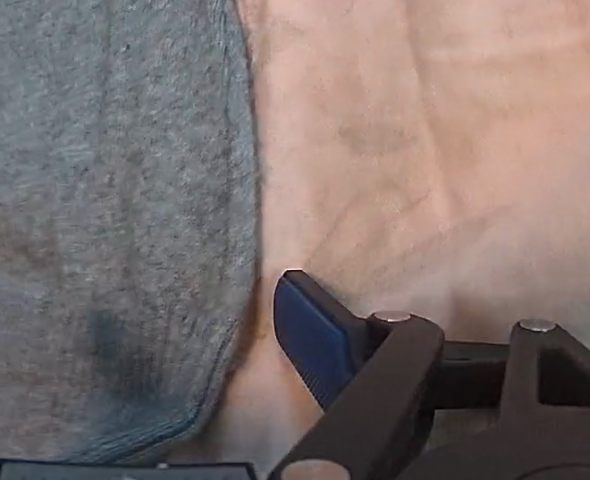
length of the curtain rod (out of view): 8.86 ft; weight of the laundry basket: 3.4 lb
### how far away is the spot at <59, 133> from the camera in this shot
20.8 cm

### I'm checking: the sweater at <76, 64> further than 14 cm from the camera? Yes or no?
Yes

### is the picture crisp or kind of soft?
it's kind of soft and a bit blurry.

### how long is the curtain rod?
the curtain rod is 8.86 ft long.

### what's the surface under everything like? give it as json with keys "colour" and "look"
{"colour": "pale peach", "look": "soft and slightly wrinkled, like cloth"}

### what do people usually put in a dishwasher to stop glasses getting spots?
rinse aid

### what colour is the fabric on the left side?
greyish blue

